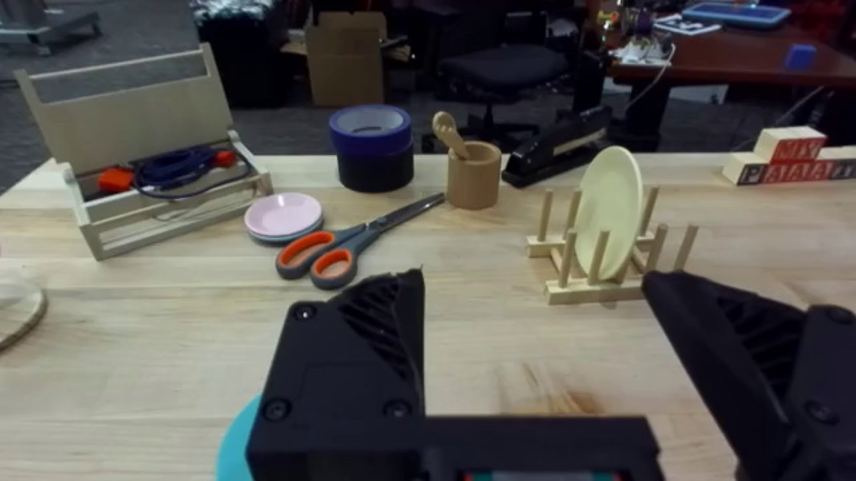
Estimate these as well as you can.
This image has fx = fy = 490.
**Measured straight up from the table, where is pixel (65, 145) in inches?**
It's 3.0 inches up.

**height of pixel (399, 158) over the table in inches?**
It's 1.6 inches up.

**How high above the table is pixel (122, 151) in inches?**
Its height is 2.3 inches.

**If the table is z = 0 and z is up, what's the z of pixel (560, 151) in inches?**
Its height is 1.0 inches.

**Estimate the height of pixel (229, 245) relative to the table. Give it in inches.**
Its height is 0.0 inches.

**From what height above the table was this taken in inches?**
The camera is at 11.5 inches.

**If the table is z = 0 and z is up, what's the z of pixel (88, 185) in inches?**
It's 1.5 inches up.

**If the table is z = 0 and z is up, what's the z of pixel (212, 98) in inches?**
It's 3.9 inches up.

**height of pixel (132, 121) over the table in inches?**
Its height is 3.5 inches.

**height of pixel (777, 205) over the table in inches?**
Its height is 0.0 inches.

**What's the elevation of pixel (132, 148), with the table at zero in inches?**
Its height is 2.3 inches.

